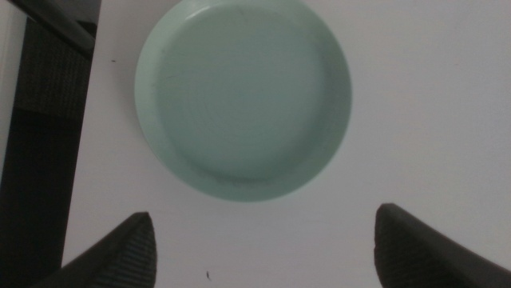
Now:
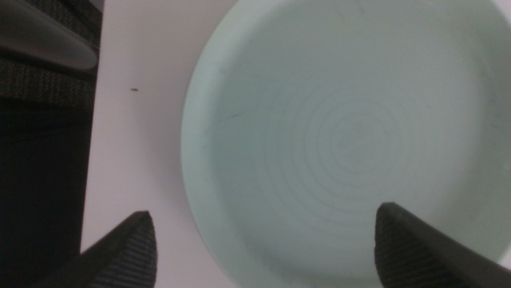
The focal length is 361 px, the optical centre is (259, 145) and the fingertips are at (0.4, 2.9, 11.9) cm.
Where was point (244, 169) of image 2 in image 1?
[176, 110]
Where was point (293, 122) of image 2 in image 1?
[205, 82]
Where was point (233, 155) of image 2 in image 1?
[170, 101]
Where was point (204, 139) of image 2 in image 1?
[151, 89]
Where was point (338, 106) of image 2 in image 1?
[232, 74]
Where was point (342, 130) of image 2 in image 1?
[235, 88]
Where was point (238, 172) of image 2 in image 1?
[173, 111]
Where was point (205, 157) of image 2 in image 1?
[152, 100]
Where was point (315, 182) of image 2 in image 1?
[219, 118]
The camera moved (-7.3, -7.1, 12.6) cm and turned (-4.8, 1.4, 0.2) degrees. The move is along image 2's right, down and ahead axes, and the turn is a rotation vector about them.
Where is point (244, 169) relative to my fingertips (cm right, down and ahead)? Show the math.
In image 1: (176, 110)
Lens distortion: small
Corrected for the turn = (176, 110) rotated by (4.8, -1.4, -0.2) degrees = (165, 79)
Parallax in y = 79 - 169 = -90 px
Pixels from centre = 79 - 145 = -66 px
Depth = (focal length * move down - pixels from centre * move ahead) / parallax = (361 * (-7.1) - (-66) * 12.6) / (-90) = (-2563.1 - (-831.6)) / (-90) = -1731.5 / (-90) = 19.2 cm
Right of the camera = (x - centre x) * depth / focal length = (244 - 259) * 19.2 / 361 = -0.8 cm
Down from the camera = (y - centre y) * depth / focal length = (169 - 145) * 19.2 / 361 = 1.3 cm
From the fingertips = (right, down, depth) - fingertips = (-0.8, 1.3, 19.2) - (0.4, 2.9, 11.9) = (-1.2, -1.6, 7.3) cm
Between the fingers? no
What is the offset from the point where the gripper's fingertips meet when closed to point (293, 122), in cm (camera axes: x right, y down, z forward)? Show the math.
In image 1: (205, 82)
Lens distortion: small
Corrected for the turn = (205, 82) rotated by (4.8, -1.4, -0.2) degrees = (195, 50)
Parallax in x = 195 - 293 = -98 px
Pixels from centre = 195 - 259 = -64 px
Depth = (focal length * move right - pixels from centre * move ahead) / parallax = (361 * (-7.3) - (-64) * 12.6) / (-98) = (-2635.3 - (-806.4)) / (-98) = -1828.9 / (-98) = 18.7 cm
Right of the camera = (x - centre x) * depth / focal length = (293 - 259) * 18.7 / 361 = 1.8 cm
Down from the camera = (y - centre y) * depth / focal length = (122 - 145) * 18.7 / 361 = -1.2 cm
From the fingertips = (right, down, depth) - fingertips = (1.8, -1.2, 18.7) - (0.4, 2.9, 11.9) = (1.4, -4.1, 6.8) cm
Between the fingers? no
